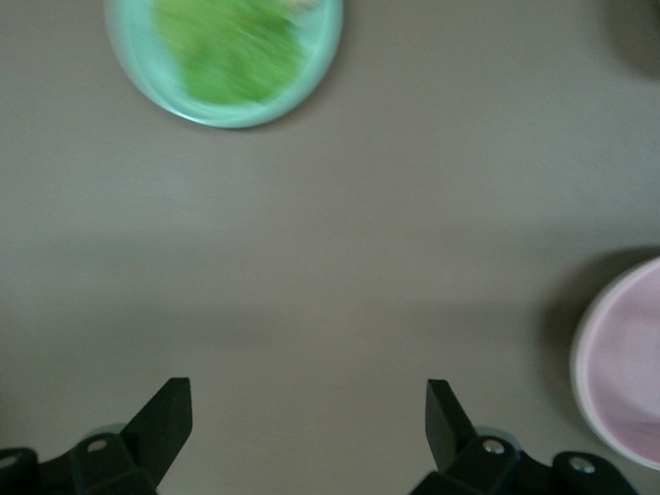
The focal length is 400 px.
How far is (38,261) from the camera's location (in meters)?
0.40

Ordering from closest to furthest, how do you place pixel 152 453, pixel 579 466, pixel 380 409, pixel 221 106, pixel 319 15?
1. pixel 579 466
2. pixel 152 453
3. pixel 319 15
4. pixel 221 106
5. pixel 380 409

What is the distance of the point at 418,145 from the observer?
1.152ft

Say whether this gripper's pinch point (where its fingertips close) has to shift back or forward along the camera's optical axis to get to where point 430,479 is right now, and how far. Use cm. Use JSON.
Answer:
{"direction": "back", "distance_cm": 7.7}

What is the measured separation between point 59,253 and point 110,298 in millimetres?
69

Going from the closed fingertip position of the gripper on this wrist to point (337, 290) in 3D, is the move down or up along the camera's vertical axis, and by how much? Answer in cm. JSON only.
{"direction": "up", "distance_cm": 2.7}

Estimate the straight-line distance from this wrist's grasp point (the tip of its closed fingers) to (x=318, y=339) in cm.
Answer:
21.6

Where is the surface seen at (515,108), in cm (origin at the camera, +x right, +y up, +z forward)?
(15.5, 12.2, 33.9)

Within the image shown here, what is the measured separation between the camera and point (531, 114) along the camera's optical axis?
1.111ft

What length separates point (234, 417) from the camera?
39.5 centimetres

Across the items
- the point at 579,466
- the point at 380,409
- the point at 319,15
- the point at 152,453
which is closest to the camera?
the point at 579,466

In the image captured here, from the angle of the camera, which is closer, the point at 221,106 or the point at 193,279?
the point at 221,106

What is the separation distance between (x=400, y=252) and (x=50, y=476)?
299mm

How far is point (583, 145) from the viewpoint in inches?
13.29

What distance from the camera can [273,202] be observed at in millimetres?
369

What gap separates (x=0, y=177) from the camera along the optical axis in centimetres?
39.3

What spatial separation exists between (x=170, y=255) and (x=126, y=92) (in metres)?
0.16

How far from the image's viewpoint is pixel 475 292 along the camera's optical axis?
0.36 metres

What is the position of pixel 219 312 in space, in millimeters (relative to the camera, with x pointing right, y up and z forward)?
(-110, -59, 385)

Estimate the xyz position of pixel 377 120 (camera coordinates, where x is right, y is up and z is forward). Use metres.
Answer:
(0.039, 0.116, 0.352)

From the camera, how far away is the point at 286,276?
0.38m

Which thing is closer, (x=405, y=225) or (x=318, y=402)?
(x=405, y=225)

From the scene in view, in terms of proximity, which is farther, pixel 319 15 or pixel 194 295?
pixel 194 295

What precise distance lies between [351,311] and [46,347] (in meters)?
0.32

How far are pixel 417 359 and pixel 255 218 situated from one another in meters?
0.20

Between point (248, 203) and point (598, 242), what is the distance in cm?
31.4

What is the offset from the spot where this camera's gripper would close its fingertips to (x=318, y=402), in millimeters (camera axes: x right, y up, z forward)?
(-4, -84, 221)
